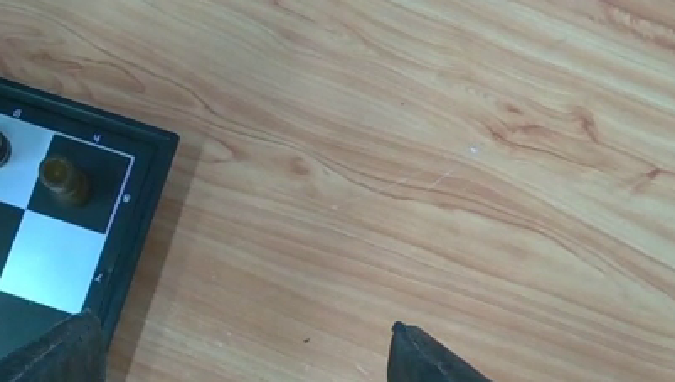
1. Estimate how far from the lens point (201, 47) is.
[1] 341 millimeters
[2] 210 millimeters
[1] 341 millimeters
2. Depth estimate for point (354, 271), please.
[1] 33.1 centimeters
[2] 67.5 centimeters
[1] 33.1 centimeters
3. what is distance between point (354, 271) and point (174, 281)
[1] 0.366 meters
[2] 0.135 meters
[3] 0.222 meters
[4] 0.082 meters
[4] 0.082 meters
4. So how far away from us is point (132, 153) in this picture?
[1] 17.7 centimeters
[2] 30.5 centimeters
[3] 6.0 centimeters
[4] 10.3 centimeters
[2] 30.5 centimeters
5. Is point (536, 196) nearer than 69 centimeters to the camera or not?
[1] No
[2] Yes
[2] Yes
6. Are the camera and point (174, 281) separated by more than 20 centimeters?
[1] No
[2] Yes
[2] Yes
